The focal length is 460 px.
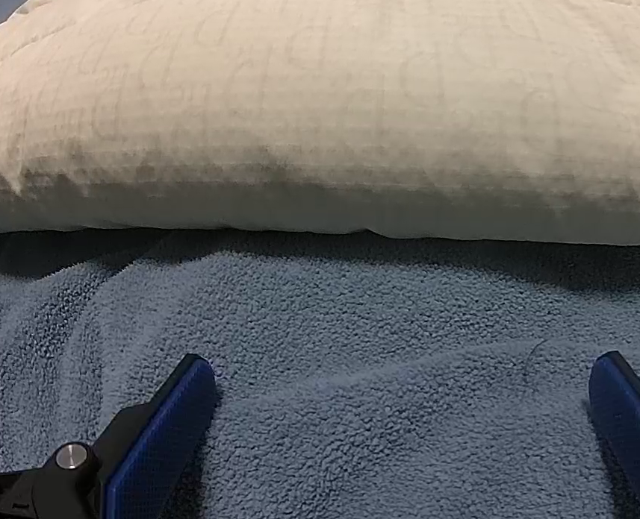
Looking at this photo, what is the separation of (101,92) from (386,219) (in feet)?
0.404

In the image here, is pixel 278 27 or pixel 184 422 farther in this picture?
pixel 278 27

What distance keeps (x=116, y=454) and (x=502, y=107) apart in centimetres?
14.0

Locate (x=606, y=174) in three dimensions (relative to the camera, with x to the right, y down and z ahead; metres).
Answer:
(0.090, -0.027, 0.124)

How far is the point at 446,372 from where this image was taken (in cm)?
12.8

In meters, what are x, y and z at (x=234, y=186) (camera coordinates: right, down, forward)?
(-0.029, -0.024, 0.150)

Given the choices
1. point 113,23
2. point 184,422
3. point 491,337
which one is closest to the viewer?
point 184,422

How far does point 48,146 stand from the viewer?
16.7cm

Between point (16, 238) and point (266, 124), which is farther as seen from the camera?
point (16, 238)

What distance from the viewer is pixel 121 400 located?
138 millimetres

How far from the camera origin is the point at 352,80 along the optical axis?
0.140 meters

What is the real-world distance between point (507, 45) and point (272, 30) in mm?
84

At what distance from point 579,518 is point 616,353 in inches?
1.88

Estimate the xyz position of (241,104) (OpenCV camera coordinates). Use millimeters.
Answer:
(-27, -51, 146)

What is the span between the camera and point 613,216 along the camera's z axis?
12.9 cm

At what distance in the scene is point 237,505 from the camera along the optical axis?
11.3 centimetres

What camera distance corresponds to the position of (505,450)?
0.371 ft

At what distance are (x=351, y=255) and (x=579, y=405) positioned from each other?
0.090 m

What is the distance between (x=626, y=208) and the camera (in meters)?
0.126

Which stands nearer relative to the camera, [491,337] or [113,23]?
[491,337]

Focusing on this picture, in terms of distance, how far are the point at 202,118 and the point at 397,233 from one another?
0.078 m

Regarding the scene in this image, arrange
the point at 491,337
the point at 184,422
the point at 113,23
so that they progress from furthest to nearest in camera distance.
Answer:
the point at 113,23
the point at 491,337
the point at 184,422

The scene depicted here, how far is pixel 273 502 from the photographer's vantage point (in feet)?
0.367
